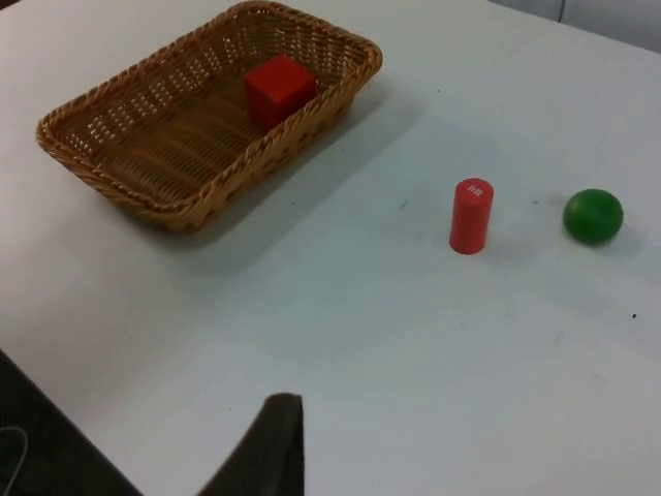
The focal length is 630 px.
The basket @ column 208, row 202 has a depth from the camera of 51.1 cm.
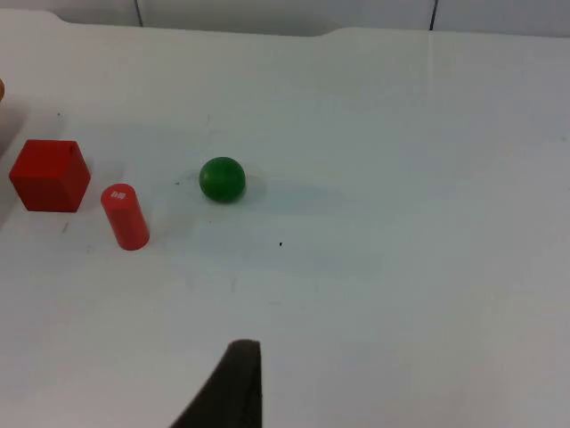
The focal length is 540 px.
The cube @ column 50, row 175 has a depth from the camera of 49.4 cm.
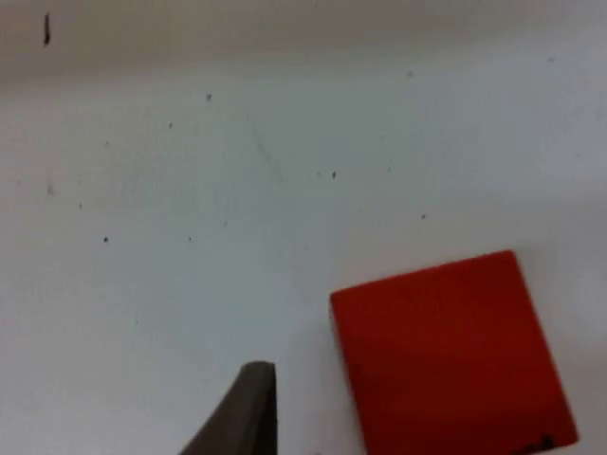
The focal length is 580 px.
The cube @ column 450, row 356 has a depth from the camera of 14.3 cm.
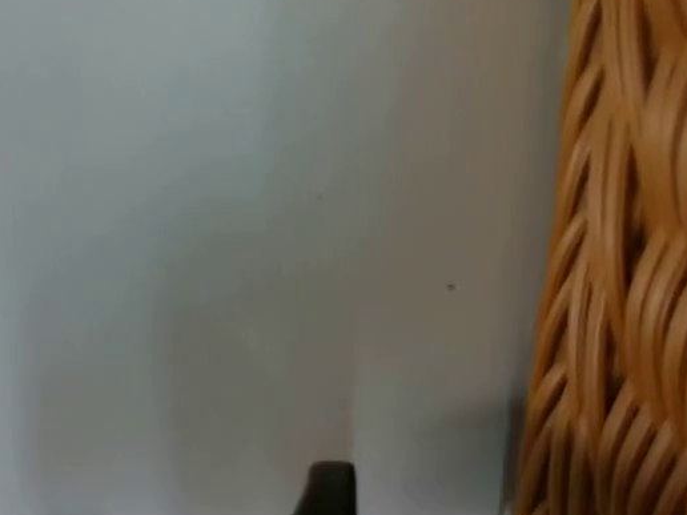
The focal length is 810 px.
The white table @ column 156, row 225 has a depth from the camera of 10.9 cm.
